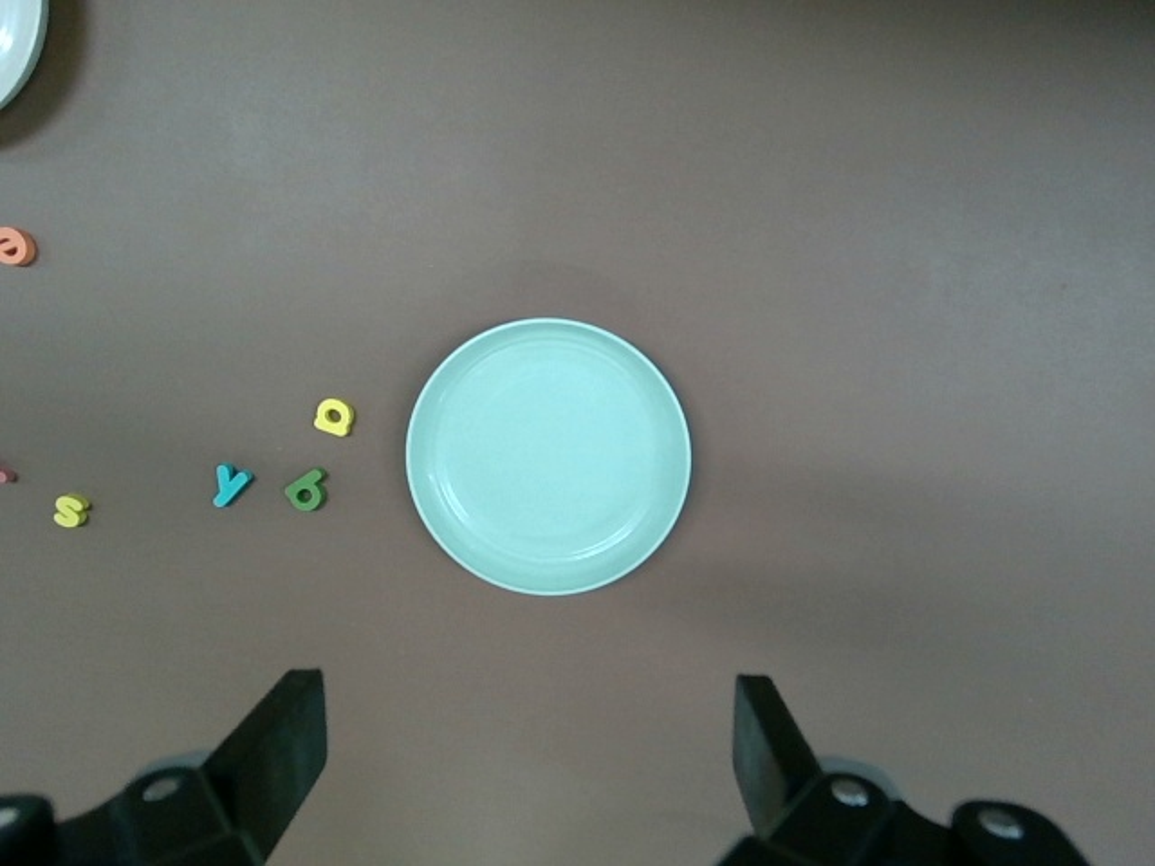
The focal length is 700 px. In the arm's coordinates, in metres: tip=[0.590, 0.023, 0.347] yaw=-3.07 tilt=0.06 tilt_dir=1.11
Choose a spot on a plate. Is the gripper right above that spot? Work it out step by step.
Plate: pixel (547, 446)
Spot straight below the gripper: (577, 438)
Gap right in the picture ≈ -0.022 m
Gap up in the picture ≈ -0.006 m
Picture right, in the arm's axes = (cos(yaw), sin(yaw)) = (cos(-3.07), sin(-3.07)) = (-0.997, -0.072)
Picture up, in the arm's axes = (-sin(yaw), cos(yaw)) = (0.072, -0.997)
Move = gap right × picture right + gap up × picture up = -0.022 × (-0.997, -0.072) + (-0.006) × (0.072, -0.997) = (0.022, 0.008) m
New position = tip + move = (0.590, 0.023) + (0.022, 0.008) = (0.612, 0.031) m
Length of the move = √(0.022² + 0.008²) = 0.023 m
Lined up (within 0.02 m)? 0.023 ≥ 0.02, so no
